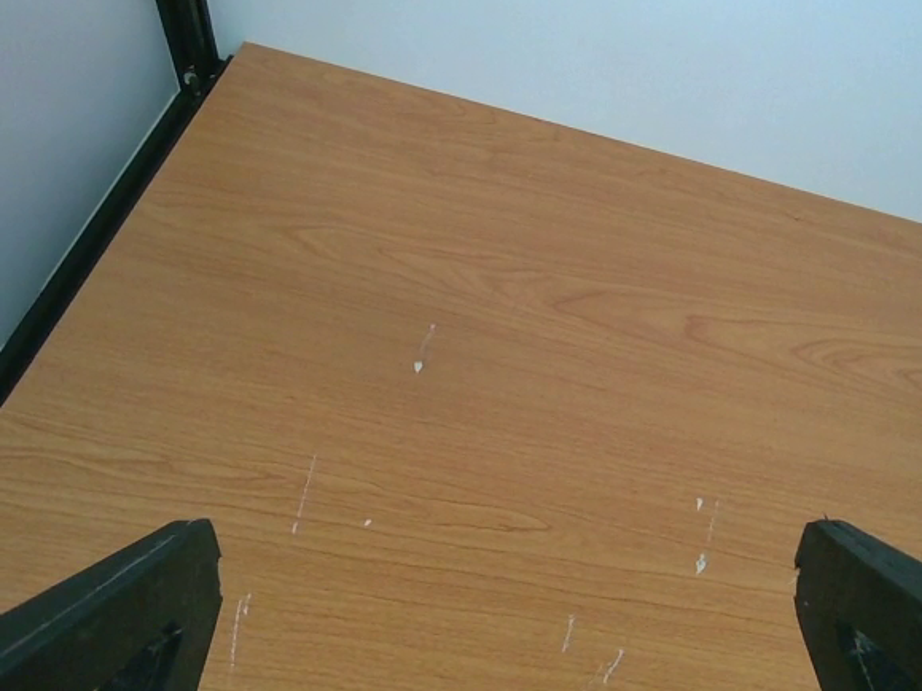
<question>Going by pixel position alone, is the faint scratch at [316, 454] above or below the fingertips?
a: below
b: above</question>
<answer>b</answer>
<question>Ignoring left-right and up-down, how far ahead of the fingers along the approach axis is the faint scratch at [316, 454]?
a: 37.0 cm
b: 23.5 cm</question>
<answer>b</answer>
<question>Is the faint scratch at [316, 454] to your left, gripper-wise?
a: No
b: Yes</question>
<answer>b</answer>
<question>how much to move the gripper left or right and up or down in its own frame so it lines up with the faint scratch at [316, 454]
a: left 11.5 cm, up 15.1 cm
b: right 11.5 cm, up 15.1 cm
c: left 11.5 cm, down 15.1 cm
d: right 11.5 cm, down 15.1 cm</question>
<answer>c</answer>
